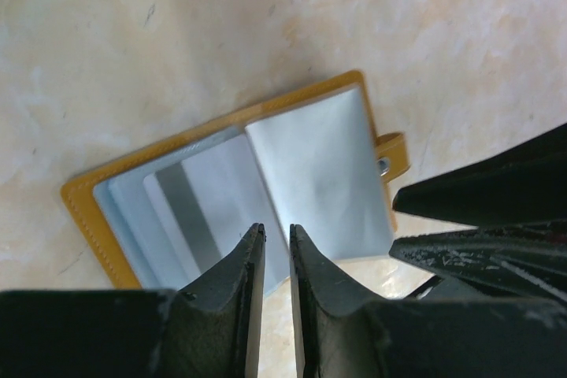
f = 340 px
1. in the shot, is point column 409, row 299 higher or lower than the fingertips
lower
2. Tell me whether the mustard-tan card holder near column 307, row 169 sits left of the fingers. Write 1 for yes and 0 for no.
0
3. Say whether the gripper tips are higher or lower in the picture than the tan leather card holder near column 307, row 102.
lower
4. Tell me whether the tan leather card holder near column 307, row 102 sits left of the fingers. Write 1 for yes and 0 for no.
0
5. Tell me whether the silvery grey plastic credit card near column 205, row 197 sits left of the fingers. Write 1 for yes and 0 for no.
1
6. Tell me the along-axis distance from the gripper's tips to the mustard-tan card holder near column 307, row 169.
4 cm
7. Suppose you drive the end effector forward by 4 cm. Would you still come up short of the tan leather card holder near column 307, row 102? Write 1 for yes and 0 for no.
1
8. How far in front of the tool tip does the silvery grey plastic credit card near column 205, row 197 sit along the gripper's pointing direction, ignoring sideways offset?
2 cm
